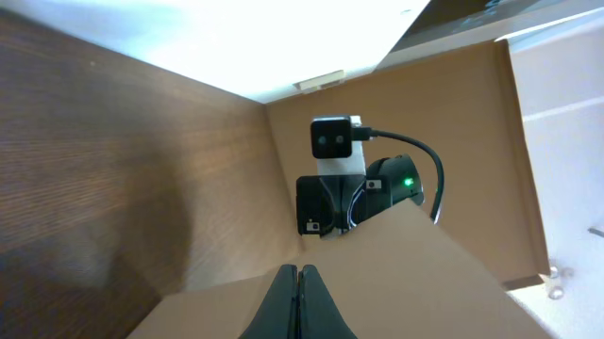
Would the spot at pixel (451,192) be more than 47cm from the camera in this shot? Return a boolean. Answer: true
